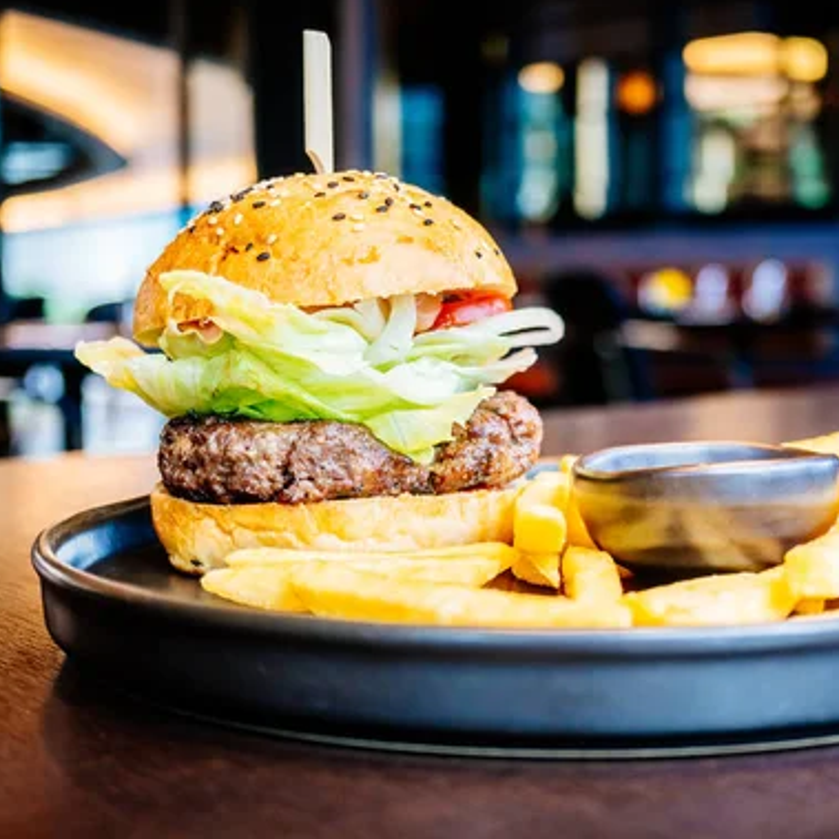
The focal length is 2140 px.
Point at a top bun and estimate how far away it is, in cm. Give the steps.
Location: (328, 246)
Edge pixels: (147, 273), (492, 237)
Span in the image = √((492 − 147)² + (273 − 237)²) = 347 px
True span ≈ 10.3 cm
Distance from the camera = focal length × true span ÷ span in the image = 2140 × 10.3 ÷ 347 = 63.5 cm
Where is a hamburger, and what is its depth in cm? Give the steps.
Location: (333, 370)
Edge pixels: (94, 370), (558, 335)
Span in the image = √((558 − 94)² + (370 − 335)²) = 465 px
True span ≈ 13.8 cm
Distance from the camera = focal length × true span ÷ span in the image = 2140 × 13.8 ÷ 465 = 63.5 cm
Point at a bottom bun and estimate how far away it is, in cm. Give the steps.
Location: (328, 525)
Edge pixels: (160, 534), (510, 516)
Span in the image = √((510 − 160)² + (534 − 516)²) = 350 px
True span ≈ 10.1 cm
Distance from the camera = focal length × true span ÷ span in the image = 2140 × 10.1 ÷ 350 = 61.8 cm
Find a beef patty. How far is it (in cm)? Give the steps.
Location: (339, 459)
Edge pixels: (162, 468), (539, 446)
Span in the image = √((539 − 162)² + (468 − 446)²) = 378 px
True span ≈ 11.1 cm
Distance from the camera = focal length × true span ÷ span in the image = 2140 × 11.1 ÷ 378 = 62.8 cm
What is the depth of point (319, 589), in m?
0.488
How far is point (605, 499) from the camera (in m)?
0.525
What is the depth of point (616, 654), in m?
0.448
